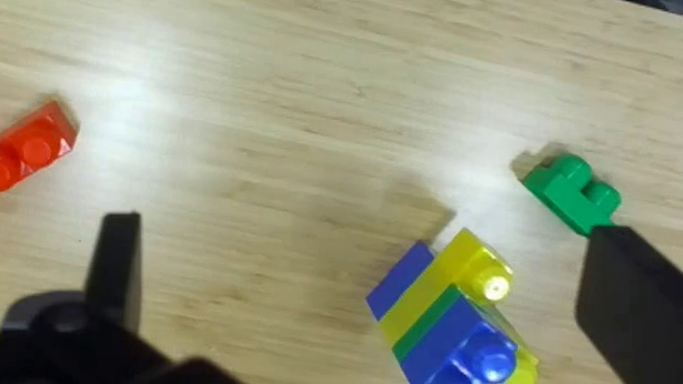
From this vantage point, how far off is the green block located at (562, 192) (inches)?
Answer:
24.7 in.
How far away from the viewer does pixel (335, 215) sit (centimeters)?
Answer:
63.4 cm.
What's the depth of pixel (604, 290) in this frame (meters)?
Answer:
0.162 m.
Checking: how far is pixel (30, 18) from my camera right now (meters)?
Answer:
0.544 m.
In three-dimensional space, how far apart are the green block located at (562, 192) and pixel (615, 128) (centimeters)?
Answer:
7.2 cm.
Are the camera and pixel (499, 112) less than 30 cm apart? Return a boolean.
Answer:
False
